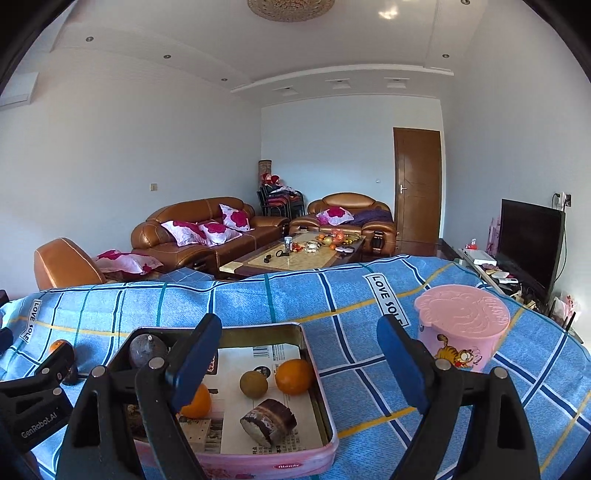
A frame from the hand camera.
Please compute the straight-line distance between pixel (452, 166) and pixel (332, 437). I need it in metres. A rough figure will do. About 4.27 metres.
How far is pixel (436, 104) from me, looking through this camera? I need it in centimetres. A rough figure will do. About 303 centimetres.
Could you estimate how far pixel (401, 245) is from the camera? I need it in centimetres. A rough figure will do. About 365 centimetres.
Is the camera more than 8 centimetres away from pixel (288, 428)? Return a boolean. True
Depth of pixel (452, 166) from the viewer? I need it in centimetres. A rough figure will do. About 304 centimetres.
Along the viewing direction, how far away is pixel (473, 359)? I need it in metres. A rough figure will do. About 0.14 metres.
